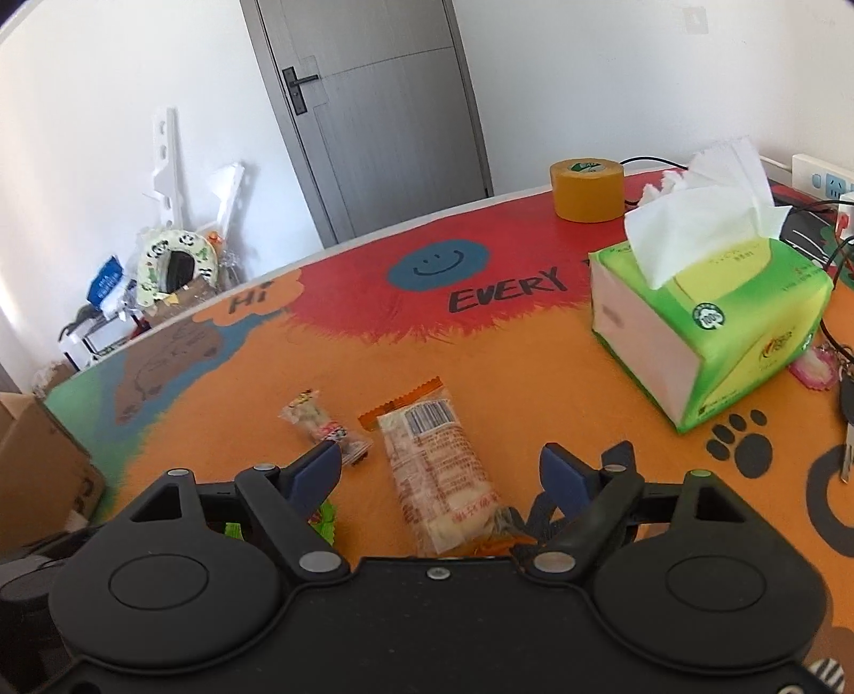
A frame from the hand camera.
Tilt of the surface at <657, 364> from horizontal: 89 deg
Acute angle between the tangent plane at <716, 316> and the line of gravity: 79 deg
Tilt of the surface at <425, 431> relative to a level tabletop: 1 deg
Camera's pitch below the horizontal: 38 deg
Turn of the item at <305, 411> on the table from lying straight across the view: 41 deg
